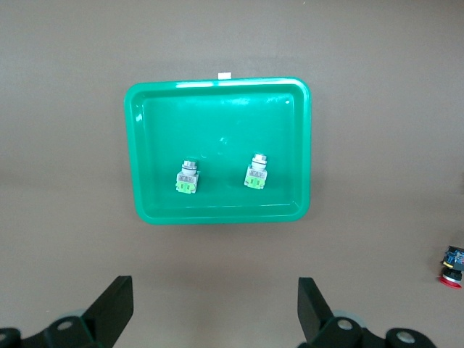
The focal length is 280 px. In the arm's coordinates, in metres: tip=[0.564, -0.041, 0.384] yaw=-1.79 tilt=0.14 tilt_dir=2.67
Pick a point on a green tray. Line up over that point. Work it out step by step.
Green tray: pixel (213, 122)
Going straight down, the gripper lands at: (236, 163)
Gap right in the picture ~ -0.041 m
Gap up in the picture ~ 0.079 m
Picture right, in the arm's axes = (cos(yaw), sin(yaw)) = (cos(-1.79), sin(-1.79)) = (-0.217, -0.976)
Picture up, in the arm's axes = (-sin(yaw), cos(yaw)) = (0.976, -0.217)
Move = gap right * picture right + gap up * picture up = -0.041 * (-0.217, -0.976) + 0.079 * (0.976, -0.217) = (0.086, 0.023) m
Goal = tip + move = (0.564, -0.041) + (0.086, 0.023) = (0.650, -0.018) m
Length of the move = sqrt(0.086**2 + 0.023**2) = 0.089 m
Lined up before the move (within 0.02 m)? 0.089 >= 0.02, so no
